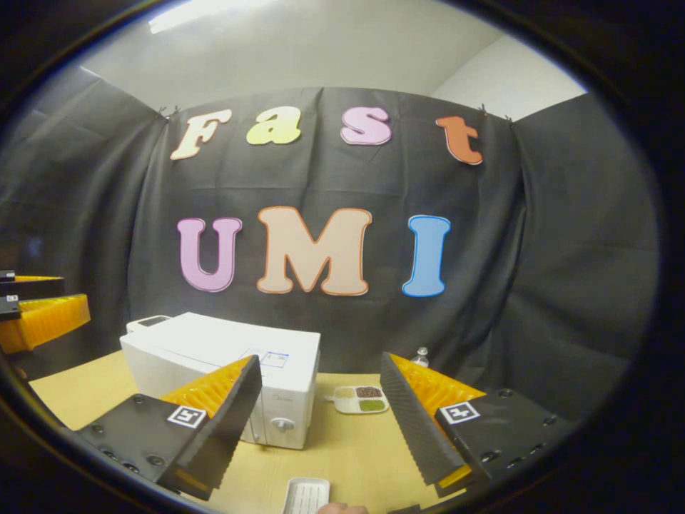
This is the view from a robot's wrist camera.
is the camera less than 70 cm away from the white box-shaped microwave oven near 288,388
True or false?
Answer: True
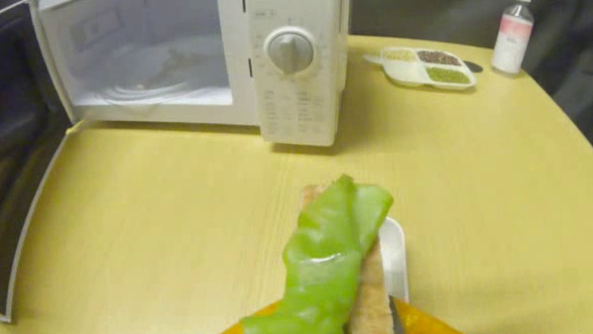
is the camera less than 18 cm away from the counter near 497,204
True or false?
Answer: False
